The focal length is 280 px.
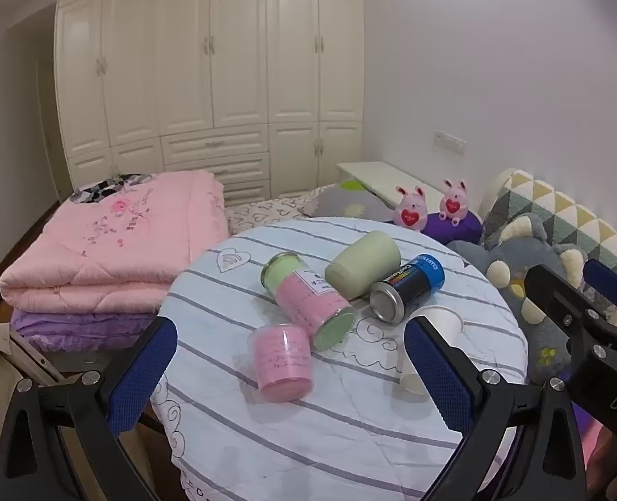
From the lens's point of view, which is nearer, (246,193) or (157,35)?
(157,35)

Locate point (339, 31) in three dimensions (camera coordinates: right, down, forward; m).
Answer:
(0.272, -1.670, 1.605)

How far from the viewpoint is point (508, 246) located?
74.8 centimetres

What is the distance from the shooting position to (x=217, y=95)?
162.2 cm

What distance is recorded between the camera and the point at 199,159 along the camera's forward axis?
5.947 feet

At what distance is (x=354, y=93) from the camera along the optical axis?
1937mm

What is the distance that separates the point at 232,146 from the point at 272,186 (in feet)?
1.51

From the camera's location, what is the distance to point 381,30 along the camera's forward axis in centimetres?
147.4

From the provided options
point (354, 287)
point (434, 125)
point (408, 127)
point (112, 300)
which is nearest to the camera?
point (354, 287)

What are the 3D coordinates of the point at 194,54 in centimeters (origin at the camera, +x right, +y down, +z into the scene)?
(-75.0, -132.5, 139.5)

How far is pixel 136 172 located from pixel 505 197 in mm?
2222

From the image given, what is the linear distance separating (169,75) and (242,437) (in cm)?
201.8

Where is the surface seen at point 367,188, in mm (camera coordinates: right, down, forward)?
(344, -354, 1527)

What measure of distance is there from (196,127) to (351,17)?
1.50 m

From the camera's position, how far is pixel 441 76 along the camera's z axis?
3.899 ft

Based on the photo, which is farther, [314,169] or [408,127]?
[314,169]

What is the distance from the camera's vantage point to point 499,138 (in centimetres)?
98.0

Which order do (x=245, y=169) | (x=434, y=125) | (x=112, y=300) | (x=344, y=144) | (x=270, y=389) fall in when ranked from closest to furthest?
(x=270, y=389) → (x=112, y=300) → (x=434, y=125) → (x=245, y=169) → (x=344, y=144)

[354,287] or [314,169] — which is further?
[314,169]

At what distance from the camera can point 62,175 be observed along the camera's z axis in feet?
7.67

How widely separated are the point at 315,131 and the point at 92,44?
1.89m

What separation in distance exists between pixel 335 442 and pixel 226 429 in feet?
0.35

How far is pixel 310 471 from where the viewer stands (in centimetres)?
19.3
